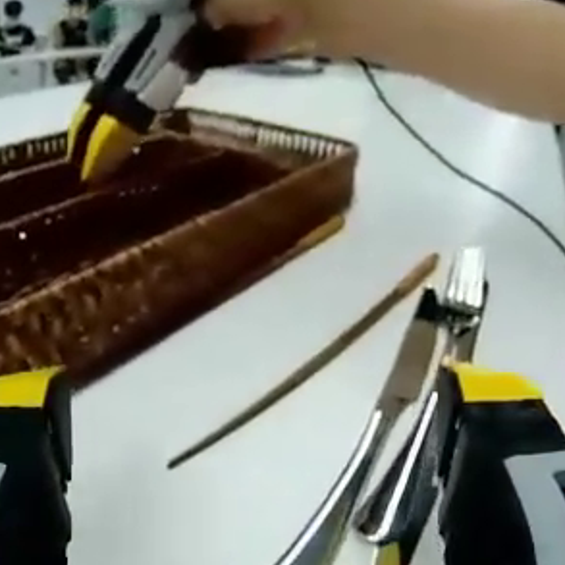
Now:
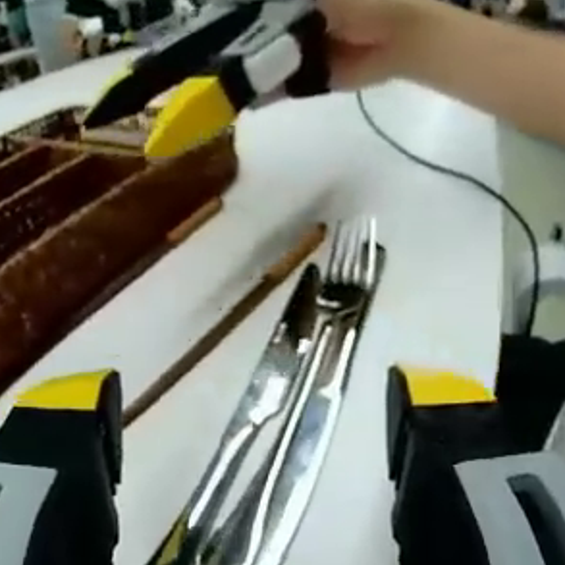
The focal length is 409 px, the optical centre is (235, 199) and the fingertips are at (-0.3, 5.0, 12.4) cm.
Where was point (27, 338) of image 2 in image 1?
[171, 307]
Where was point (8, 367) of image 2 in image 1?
[139, 334]
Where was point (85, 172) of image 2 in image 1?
[220, 168]
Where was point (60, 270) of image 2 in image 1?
[214, 251]
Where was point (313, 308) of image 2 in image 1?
[433, 324]
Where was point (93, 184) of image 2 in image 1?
[230, 180]
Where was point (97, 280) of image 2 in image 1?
[238, 268]
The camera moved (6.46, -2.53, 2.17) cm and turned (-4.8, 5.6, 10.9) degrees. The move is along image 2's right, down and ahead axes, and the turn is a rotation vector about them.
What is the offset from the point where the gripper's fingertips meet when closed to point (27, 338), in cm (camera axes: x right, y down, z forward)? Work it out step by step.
Same point in image 1: (171, 307)
Lens distortion: too large to triangulate
Depth by eye ≈ 18.8 cm
Right of the camera ≈ -11.0 cm
Down from the camera ≈ 7.4 cm
From the fingertips = (right, down, depth) − fingertips = (-11.0, 7.4, 18.8) − (-0.3, 5.0, 12.4) = (-10.7, 2.4, 6.4) cm
Between the fingers? no
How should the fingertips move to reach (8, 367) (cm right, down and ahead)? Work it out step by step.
Same point in image 1: (139, 334)
Lens distortion: too large to triangulate
Depth by eye ≈ 17.7 cm
Right of the camera ≈ -11.9 cm
Down from the camera ≈ 8.8 cm
From the fingertips = (right, down, depth) − fingertips = (-11.9, 8.8, 17.7) − (-0.3, 5.0, 12.4) = (-11.6, 3.8, 5.3) cm
Between the fingers? no
